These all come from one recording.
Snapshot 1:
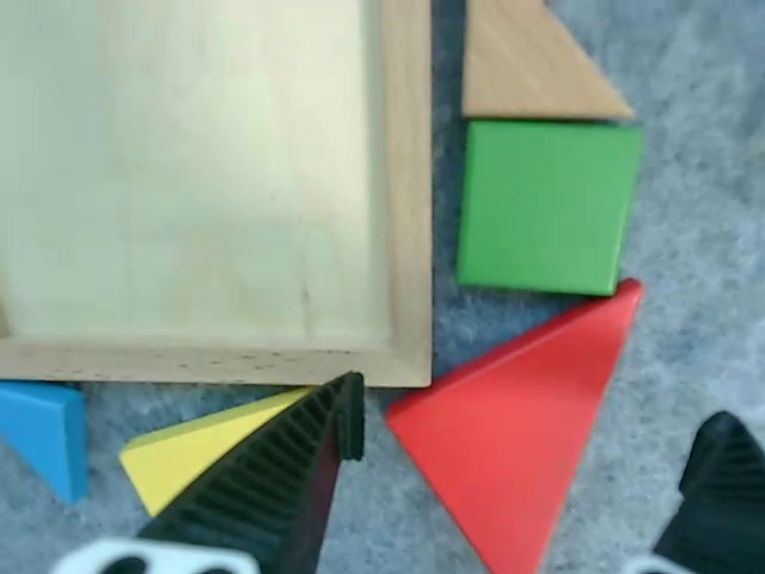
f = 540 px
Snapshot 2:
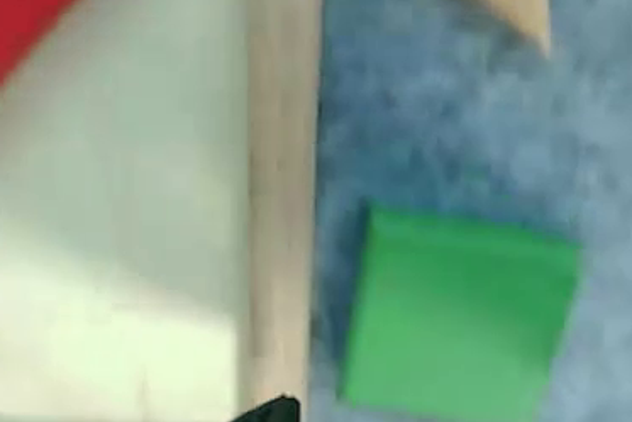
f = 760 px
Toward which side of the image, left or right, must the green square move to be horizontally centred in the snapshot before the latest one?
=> left
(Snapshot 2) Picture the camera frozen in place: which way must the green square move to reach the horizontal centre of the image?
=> left
